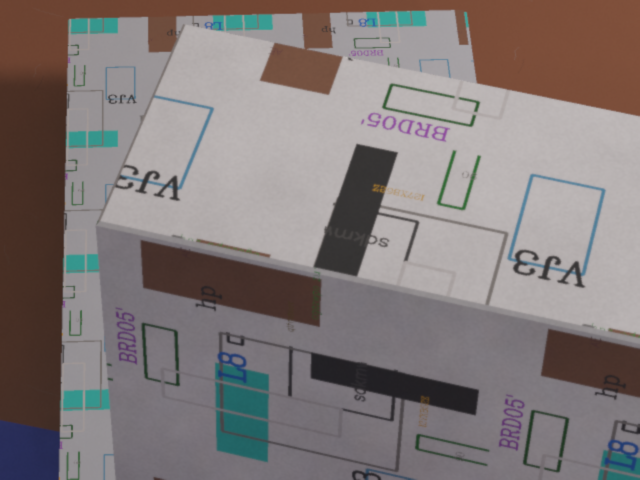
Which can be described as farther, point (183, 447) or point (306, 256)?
point (183, 447)

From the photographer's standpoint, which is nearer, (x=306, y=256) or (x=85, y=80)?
(x=306, y=256)

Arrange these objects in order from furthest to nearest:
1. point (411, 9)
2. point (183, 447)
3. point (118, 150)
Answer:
1. point (411, 9)
2. point (118, 150)
3. point (183, 447)

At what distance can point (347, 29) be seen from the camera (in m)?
0.783

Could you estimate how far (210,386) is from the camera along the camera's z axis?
0.496 meters

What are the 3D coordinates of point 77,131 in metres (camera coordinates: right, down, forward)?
(-0.080, -0.036, 0.749)

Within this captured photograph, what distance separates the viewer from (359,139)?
0.481 meters

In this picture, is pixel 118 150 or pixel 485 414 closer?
pixel 485 414

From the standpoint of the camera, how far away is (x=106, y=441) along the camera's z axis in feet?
2.195

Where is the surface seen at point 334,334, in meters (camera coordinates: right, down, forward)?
(0.003, 0.019, 0.471)

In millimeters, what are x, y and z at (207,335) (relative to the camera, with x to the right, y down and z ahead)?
(-24, 20, 483)

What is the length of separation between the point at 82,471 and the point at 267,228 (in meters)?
0.217

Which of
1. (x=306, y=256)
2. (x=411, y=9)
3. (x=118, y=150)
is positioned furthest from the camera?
(x=411, y=9)

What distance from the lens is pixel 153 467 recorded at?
1.725ft

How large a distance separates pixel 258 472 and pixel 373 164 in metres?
0.083

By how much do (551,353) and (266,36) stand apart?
1.121 feet

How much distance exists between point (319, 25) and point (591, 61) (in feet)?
0.341

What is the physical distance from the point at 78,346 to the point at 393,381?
23.1 cm

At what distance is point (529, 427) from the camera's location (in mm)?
478

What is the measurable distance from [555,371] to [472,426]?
0.029 m

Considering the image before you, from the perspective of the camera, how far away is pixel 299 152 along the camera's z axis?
478mm

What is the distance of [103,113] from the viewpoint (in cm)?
75.5

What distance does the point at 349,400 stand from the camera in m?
0.487
